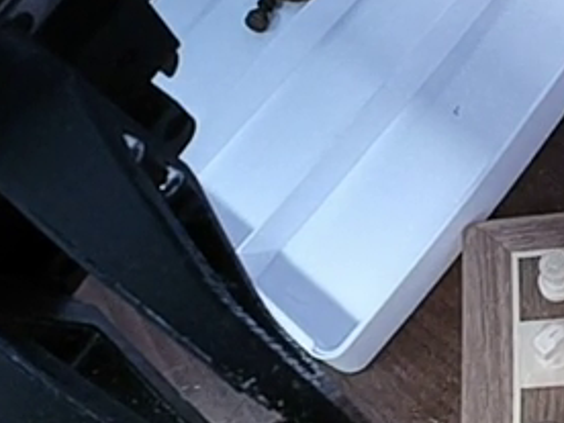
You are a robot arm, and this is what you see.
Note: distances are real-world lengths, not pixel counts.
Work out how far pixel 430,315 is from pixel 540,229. Best guess: 2.8 in.
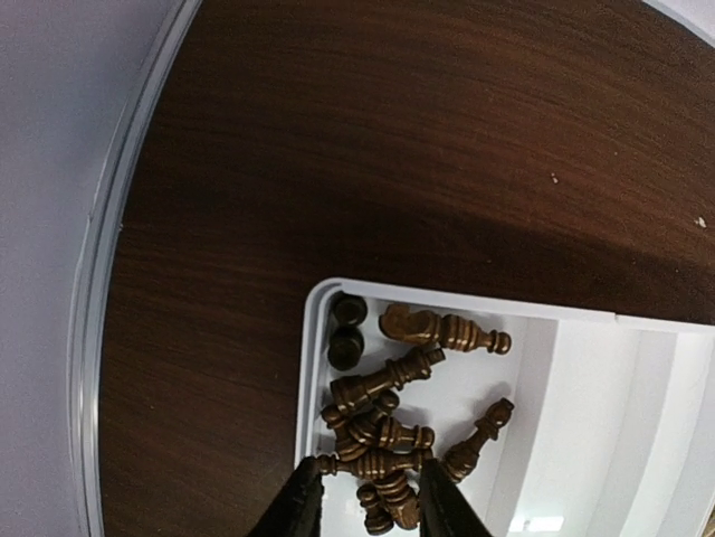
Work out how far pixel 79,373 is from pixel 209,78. Best guess: 7.8 in.
